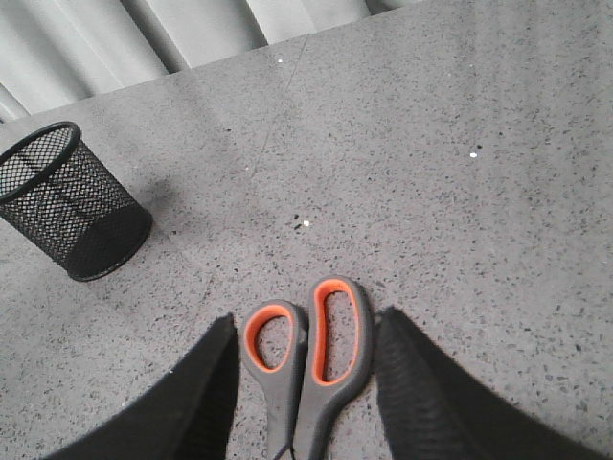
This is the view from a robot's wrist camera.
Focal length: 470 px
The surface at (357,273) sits 28.2 cm from the camera.
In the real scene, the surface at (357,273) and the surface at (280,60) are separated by 33.8 cm, point to point.
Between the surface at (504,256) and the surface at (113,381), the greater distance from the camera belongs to the surface at (113,381).
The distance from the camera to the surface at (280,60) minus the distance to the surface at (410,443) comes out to 45.0 cm.
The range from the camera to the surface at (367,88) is 42.4 cm.
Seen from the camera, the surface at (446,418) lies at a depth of 6.9 cm.
